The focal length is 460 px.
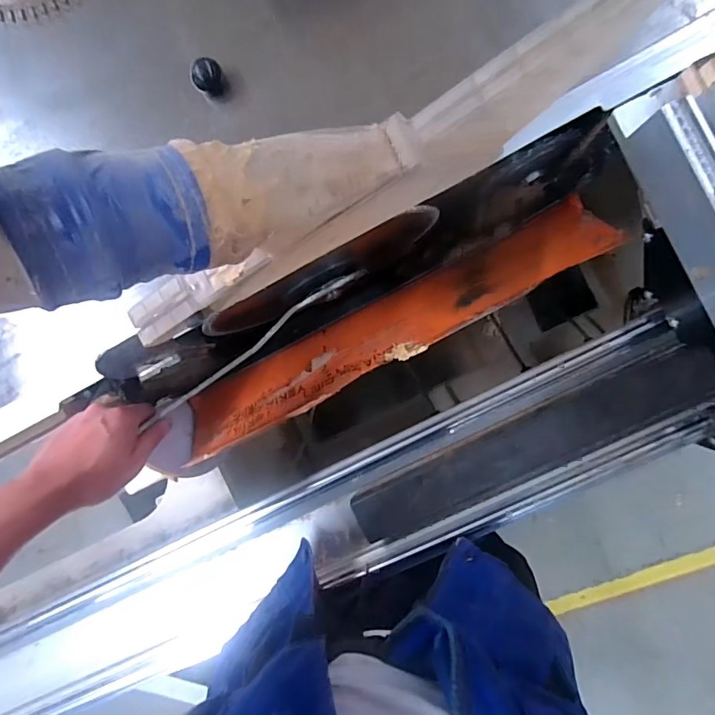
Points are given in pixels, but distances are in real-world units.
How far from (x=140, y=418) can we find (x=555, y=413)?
0.448 m

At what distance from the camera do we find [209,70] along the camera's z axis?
1.426 feet

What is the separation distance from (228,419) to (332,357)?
16.9cm

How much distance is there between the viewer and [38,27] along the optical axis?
18.48 inches

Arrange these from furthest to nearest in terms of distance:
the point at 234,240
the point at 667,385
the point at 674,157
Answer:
the point at 667,385, the point at 674,157, the point at 234,240

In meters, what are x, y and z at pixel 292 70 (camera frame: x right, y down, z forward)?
(-0.065, -0.286, 0.449)

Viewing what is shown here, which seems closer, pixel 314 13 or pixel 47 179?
pixel 47 179

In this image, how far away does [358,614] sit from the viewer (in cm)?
43.7

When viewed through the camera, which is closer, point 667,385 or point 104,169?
point 104,169

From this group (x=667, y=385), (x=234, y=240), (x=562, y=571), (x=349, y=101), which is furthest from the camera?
(x=562, y=571)

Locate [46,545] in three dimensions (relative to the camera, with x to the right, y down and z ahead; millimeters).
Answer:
(-973, 588, 1446)

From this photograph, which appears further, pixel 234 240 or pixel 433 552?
pixel 433 552

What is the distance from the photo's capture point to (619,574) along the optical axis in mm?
1206

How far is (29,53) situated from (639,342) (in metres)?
0.730

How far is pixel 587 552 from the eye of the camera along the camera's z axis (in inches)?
48.56

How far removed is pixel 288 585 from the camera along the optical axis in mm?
549

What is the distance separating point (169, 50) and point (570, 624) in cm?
157.3

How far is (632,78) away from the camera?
0.413 metres

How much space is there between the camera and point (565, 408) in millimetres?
523

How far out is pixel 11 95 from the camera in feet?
1.563

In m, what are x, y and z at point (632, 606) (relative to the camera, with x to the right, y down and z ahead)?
(0.736, 0.663, 1.244)

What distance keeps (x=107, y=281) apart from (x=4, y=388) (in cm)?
45.9

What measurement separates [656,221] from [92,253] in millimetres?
462
